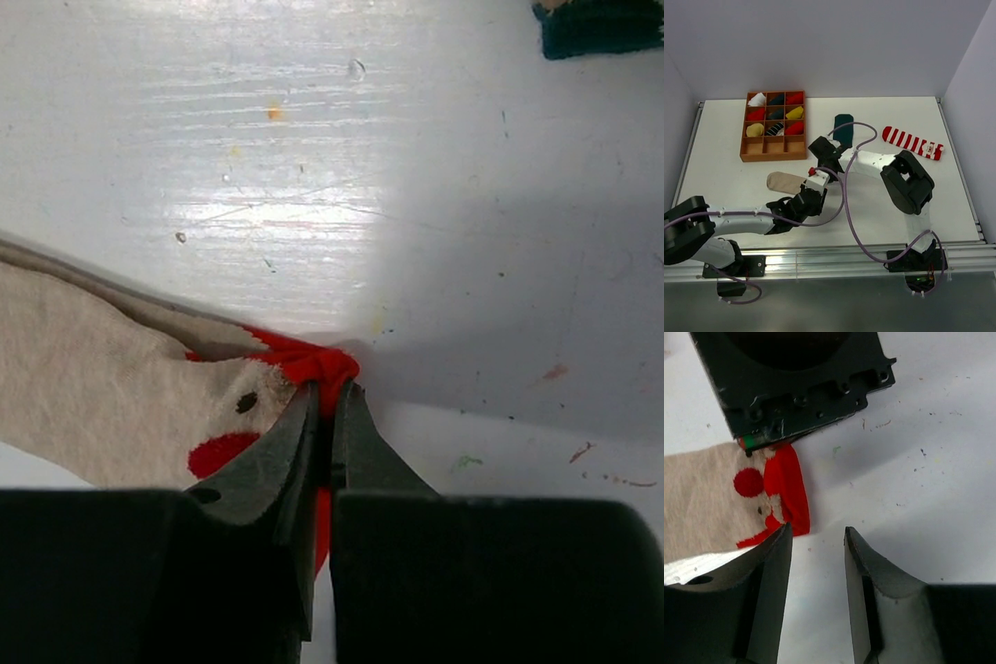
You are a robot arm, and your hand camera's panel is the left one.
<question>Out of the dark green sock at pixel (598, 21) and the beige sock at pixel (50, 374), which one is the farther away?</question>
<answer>beige sock</answer>
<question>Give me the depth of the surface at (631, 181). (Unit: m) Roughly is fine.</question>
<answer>0.11</answer>
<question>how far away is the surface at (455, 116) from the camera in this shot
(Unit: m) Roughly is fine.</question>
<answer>0.11</answer>
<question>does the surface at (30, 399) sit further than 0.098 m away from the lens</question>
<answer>Yes</answer>
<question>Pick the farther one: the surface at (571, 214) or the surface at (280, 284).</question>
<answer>surface at (280, 284)</answer>
